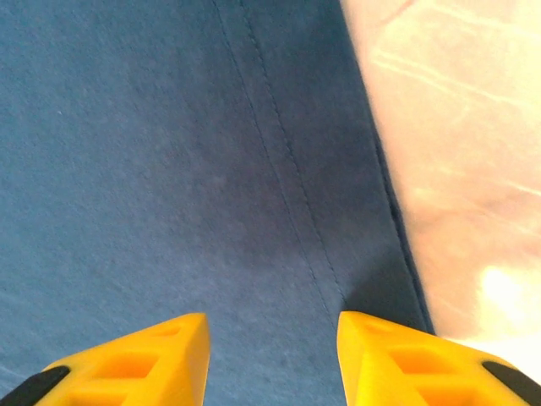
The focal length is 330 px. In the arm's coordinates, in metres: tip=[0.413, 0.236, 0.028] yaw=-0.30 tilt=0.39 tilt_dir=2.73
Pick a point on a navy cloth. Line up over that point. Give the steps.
Navy cloth: at (192, 165)
Where the gripper would land: (283, 308)
Offset right in the picture ≈ -0.027 m
Offset up in the picture ≈ 0.042 m
Picture right, in the arm's axes = (cos(yaw), sin(yaw)) = (cos(-0.30), sin(-0.30)) = (0.955, -0.296)
Picture up, in the arm's axes = (-sin(yaw), cos(yaw)) = (0.296, 0.955)
Move = offset right × picture right + offset up × picture up = -0.027 × (0.955, -0.296) + 0.042 × (0.296, 0.955) = (-0.013, 0.048) m
New position = tip + move = (0.413, 0.236) + (-0.013, 0.048) = (0.400, 0.284) m
Distance to move = √((-0.013)² + 0.048²) = 0.050 m
Lined up before moving (within 0.02 m)? 0.050 ≥ 0.02, so no
